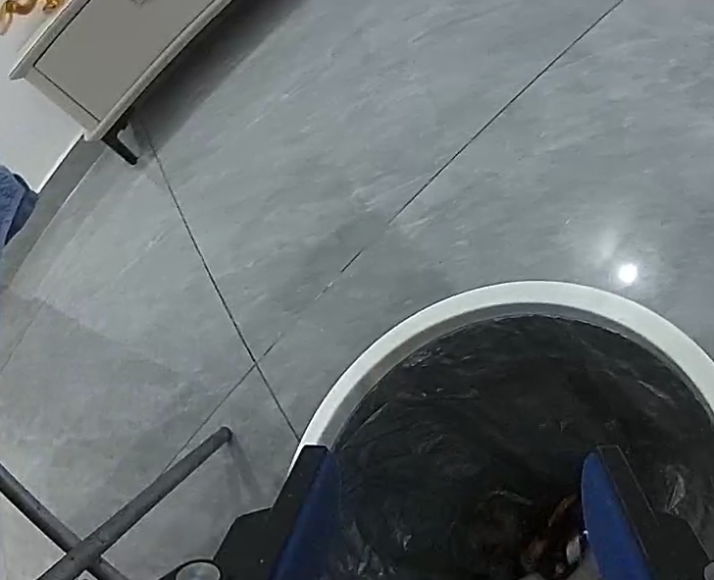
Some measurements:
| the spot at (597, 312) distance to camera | 27.4 cm |
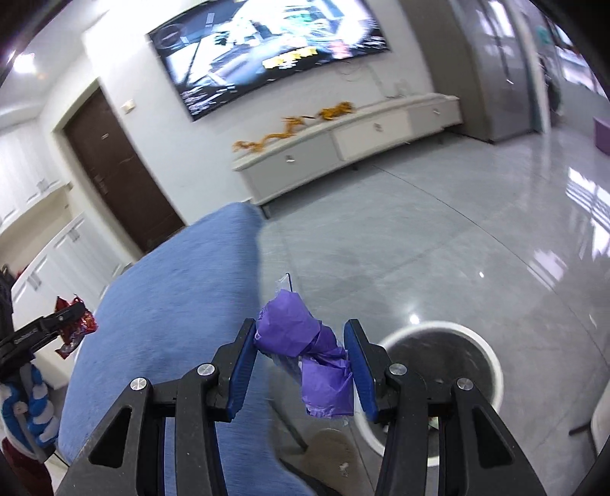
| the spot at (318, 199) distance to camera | 147.1 cm |
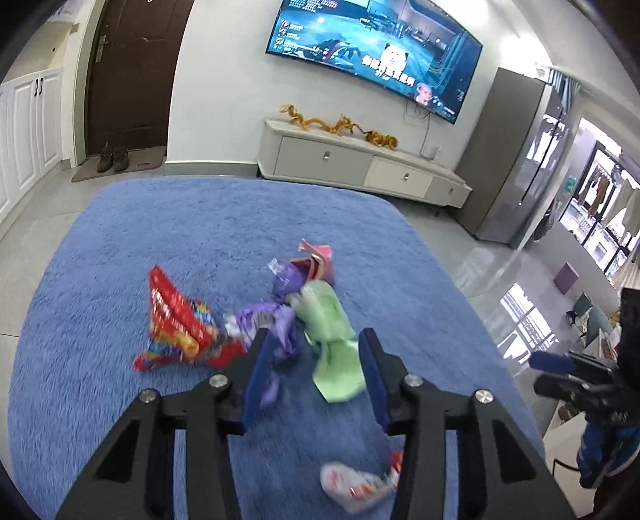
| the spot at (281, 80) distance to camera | 111.9 cm |
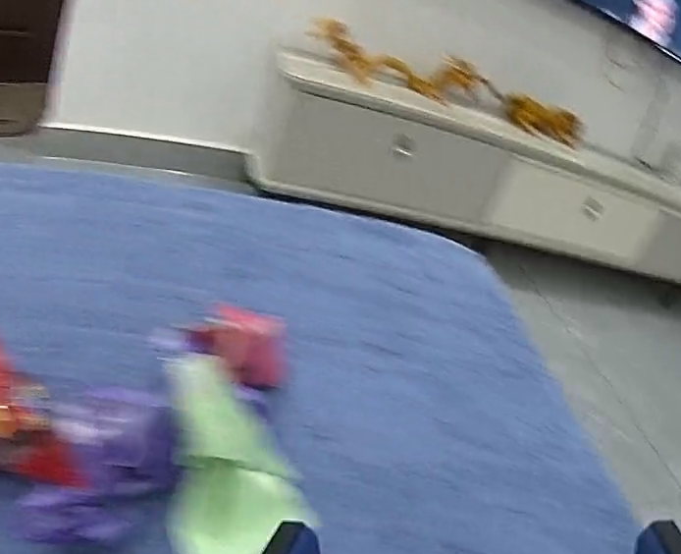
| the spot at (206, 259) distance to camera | 46.1 cm |
